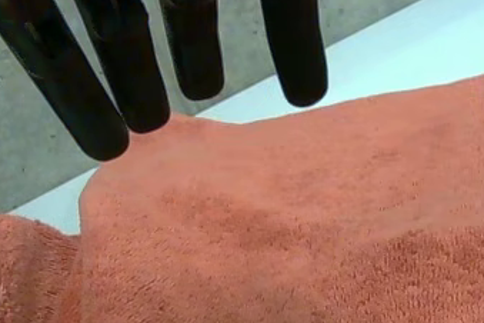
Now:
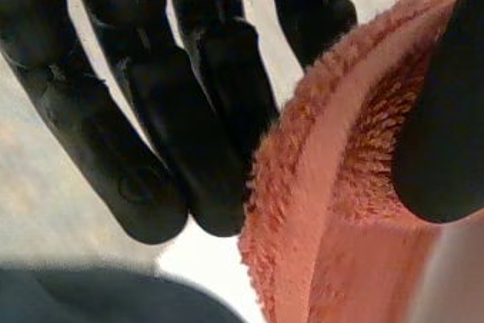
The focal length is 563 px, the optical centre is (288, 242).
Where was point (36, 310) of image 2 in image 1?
out of view
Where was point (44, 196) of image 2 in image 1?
out of view
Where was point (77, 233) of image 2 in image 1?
out of view
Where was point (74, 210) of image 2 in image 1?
out of view
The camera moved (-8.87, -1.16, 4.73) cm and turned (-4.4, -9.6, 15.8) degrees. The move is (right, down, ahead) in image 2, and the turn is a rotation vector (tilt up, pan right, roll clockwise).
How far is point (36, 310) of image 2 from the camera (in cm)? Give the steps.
In image 1: out of view, so can't triangulate
Estimated depth: about 19.7 cm
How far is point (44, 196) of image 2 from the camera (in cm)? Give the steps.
In image 1: out of view, so can't triangulate
Estimated depth: about 53.0 cm
